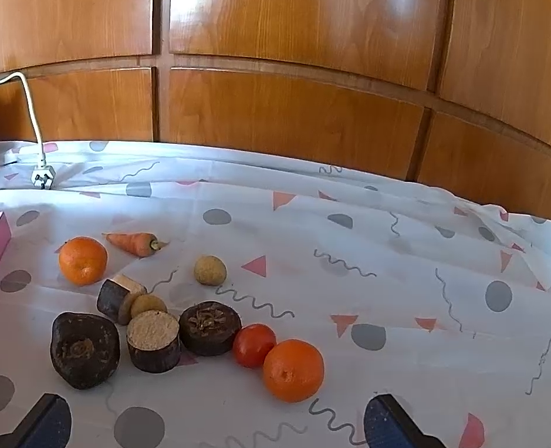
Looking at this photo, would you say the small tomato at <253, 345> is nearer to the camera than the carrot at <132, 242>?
yes
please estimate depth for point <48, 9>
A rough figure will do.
40 cm
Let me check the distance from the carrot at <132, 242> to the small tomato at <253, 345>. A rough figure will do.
16 cm
